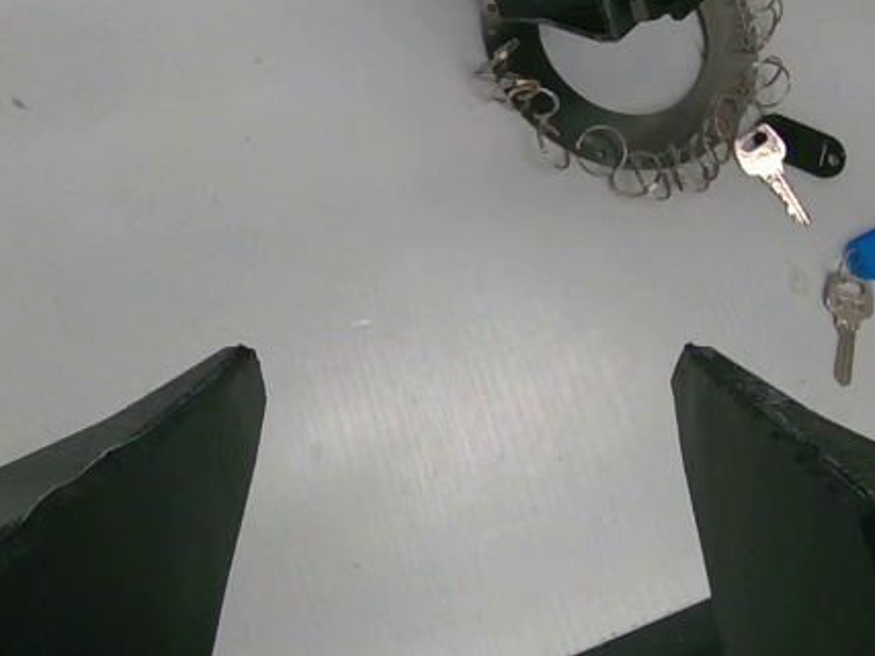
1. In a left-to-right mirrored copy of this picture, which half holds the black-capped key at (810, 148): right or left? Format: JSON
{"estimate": "left"}
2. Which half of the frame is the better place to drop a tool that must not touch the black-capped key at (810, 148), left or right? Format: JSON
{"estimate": "left"}
